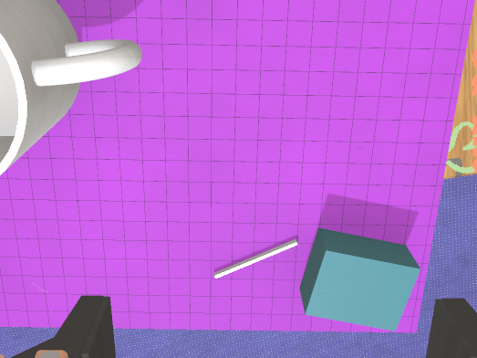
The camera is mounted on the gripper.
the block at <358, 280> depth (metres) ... 0.276
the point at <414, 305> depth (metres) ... 0.312
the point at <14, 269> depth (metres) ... 0.299
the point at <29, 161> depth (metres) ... 0.274
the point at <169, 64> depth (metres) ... 0.256
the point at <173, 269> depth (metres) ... 0.301
